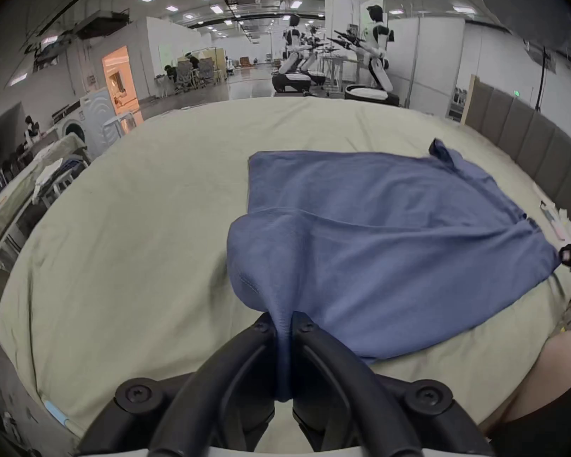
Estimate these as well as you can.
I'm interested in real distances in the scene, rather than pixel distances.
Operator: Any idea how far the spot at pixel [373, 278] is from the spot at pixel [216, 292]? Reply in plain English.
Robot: It's about 15.1 centimeters.
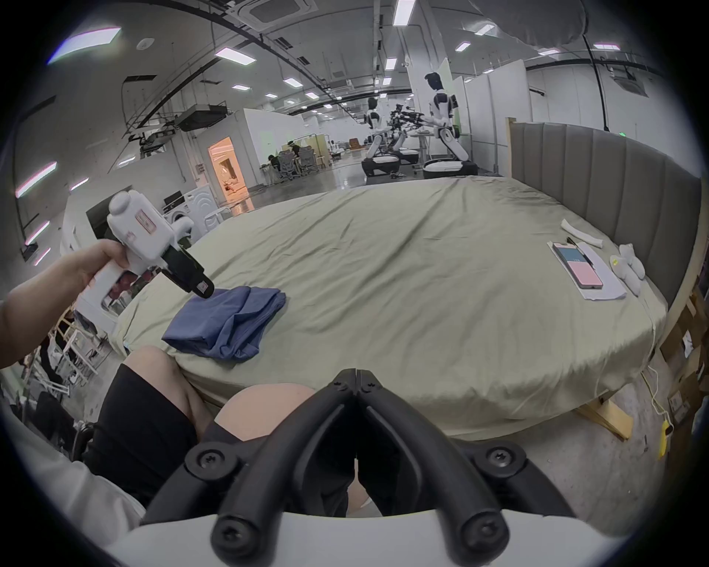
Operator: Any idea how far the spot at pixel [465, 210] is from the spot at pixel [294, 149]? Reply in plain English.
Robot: It's about 742.7 centimeters.
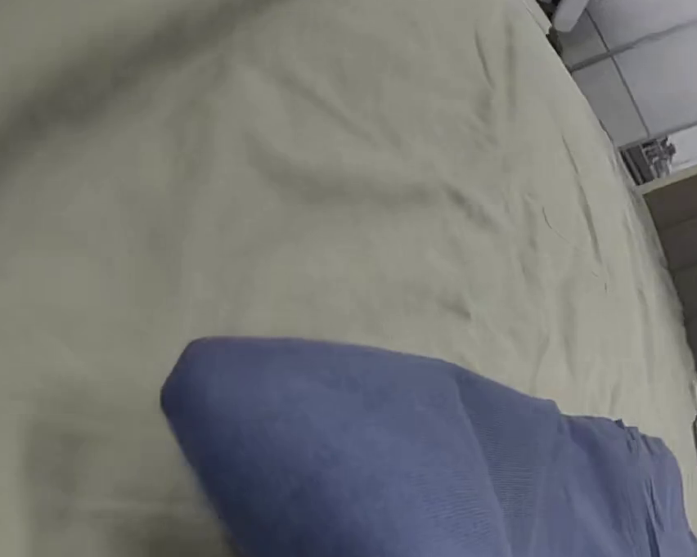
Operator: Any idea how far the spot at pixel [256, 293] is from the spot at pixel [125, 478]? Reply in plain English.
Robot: It's about 5.4 centimeters.
